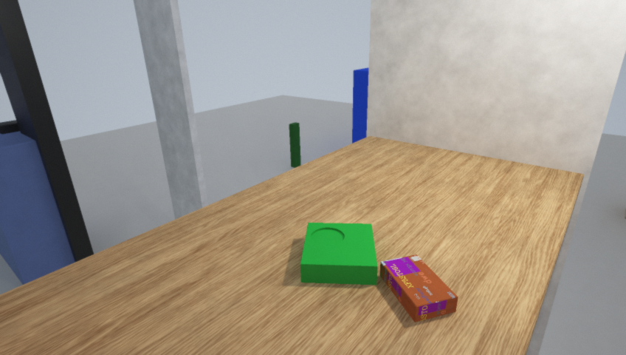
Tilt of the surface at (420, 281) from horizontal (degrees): 0°
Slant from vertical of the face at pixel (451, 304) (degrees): 0°
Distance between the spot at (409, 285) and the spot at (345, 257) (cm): 8.9 cm
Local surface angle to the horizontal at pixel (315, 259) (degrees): 0°
